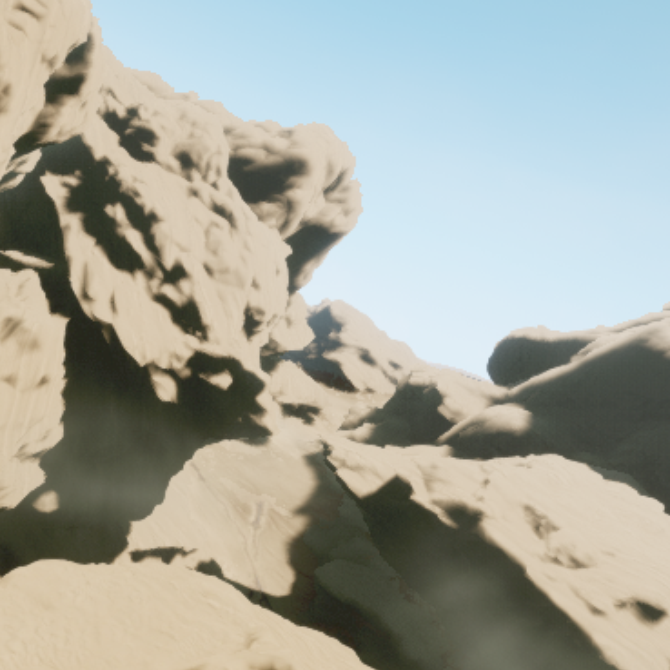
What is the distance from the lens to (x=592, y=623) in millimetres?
42379

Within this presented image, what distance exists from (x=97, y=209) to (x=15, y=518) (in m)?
27.9

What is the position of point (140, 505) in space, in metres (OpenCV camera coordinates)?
(-17.41, 15.01, 49.80)

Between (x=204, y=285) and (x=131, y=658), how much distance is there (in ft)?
114

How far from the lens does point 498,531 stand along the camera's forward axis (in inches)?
1913

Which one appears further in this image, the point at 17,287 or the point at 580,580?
the point at 580,580

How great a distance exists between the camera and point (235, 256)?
56.5 meters

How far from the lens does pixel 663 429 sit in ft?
238

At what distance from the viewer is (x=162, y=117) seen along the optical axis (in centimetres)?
6228

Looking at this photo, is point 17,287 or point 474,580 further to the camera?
point 474,580

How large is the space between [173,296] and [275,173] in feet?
105

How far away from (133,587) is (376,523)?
104 feet

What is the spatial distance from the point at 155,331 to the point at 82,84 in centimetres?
1997

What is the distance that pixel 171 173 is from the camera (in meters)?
59.8

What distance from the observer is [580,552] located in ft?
158

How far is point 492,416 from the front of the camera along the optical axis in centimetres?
7865

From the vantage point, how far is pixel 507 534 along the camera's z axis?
159 feet

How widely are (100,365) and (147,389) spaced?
4.42m

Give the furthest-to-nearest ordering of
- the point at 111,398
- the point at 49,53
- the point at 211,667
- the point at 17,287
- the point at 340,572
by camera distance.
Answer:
the point at 340,572 > the point at 111,398 > the point at 17,287 > the point at 49,53 > the point at 211,667

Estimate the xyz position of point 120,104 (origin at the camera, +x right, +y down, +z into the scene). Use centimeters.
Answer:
(-2396, -2569, 6074)

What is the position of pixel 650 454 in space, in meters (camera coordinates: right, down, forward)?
(33.87, 12.97, 70.63)

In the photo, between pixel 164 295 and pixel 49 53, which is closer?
pixel 49 53

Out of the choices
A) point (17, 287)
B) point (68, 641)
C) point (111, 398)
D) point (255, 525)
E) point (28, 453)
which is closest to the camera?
point (68, 641)
